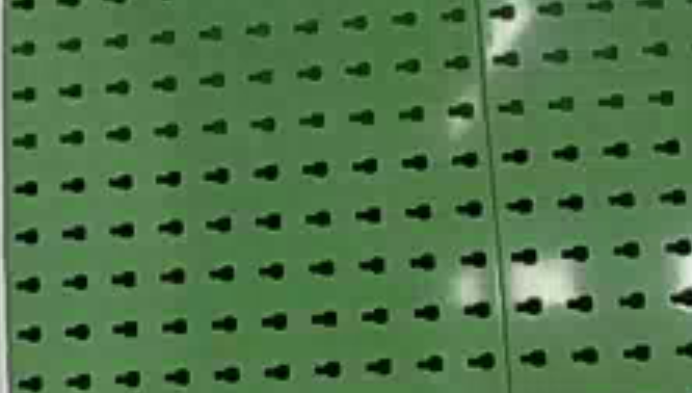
How distant is the spot at pixel column 624, row 179 from the spot at pixel column 303, row 372 in cm? Roughly is fine. Tell me briefly.
Somewhere around 38 centimetres.
How distant is the spot at pixel column 201, row 120 from the spot at pixel column 250, row 254 in cm? Roughly is fine. Tell me briefly.
Somewhere around 15 centimetres.
How distant is the spot at pixel column 313, row 310 from the spot at pixel column 17, row 163 in cm? Roughly is fine. Tell me briefly.
Somewhere around 35 centimetres.
